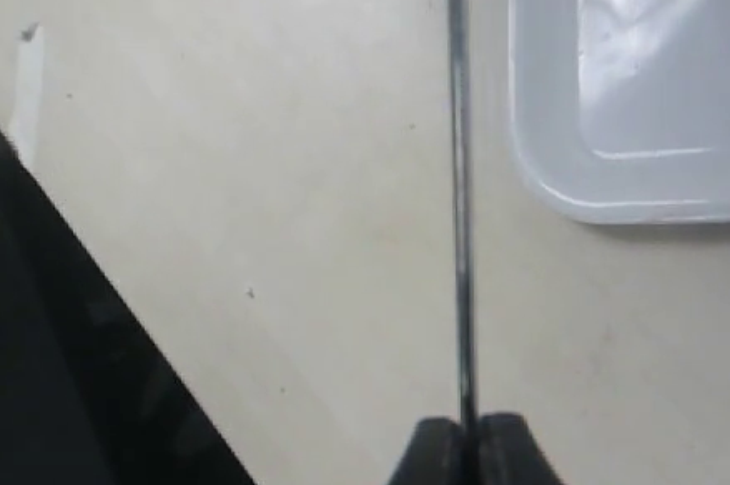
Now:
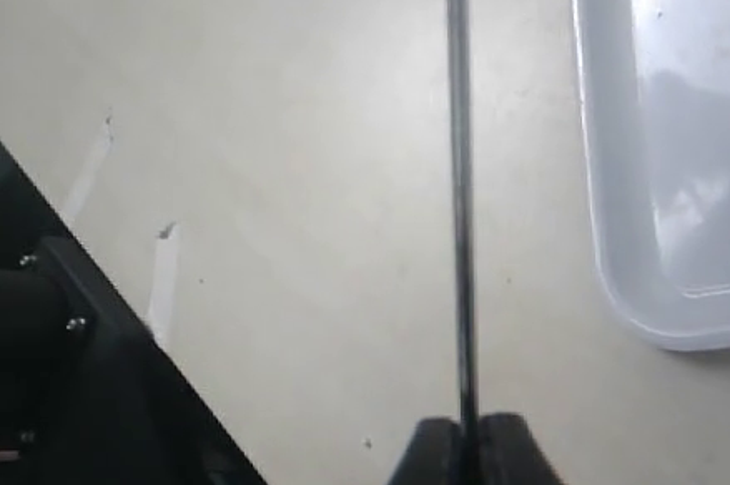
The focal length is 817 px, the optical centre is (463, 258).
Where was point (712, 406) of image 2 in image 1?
[617, 282]
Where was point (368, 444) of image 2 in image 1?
[250, 294]
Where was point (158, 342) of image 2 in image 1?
[23, 161]
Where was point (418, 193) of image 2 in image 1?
[314, 13]
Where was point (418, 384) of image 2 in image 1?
[306, 234]
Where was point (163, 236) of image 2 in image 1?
[26, 39]
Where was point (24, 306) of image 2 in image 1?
out of view
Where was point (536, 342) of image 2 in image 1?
[436, 199]
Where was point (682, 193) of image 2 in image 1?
[612, 39]
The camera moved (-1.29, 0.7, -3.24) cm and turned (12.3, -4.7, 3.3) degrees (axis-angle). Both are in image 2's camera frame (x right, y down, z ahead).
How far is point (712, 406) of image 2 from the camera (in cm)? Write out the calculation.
Same point in image 1: (617, 282)
Lens distortion: small
Without the rotation = (617, 282) rotated by (-12.3, 4.7, -3.3) degrees = (700, 452)
Parallax in y = 452 - 406 = 46 px
Pixels from centre = 452 - 258 = 194 px
Depth = (focal length * move down - pixels from centre * move ahead) / parallax = (817 * 0.7 - 194 * (-3.24)) / 46 = (571.9 - (-628.56)) / 46 = 1200.46 / 46 = 26.1 cm
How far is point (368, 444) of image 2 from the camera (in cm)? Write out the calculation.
Same point in image 1: (250, 294)
Lens distortion: small
Without the rotation = (250, 294) rotated by (-12.3, 4.7, -3.3) degrees = (322, 483)
Parallax in x = 322 - 368 = -46 px
Pixels from centre = 322 - 463 = -141 px
Depth = (focal length * move right - pixels from centre * move ahead) / parallax = (817 * (-1.29) - (-141) * (-3.24)) / (-46) = (-1053.93 - 456.84) / (-46) = -1510.77 / (-46) = 32.8 cm
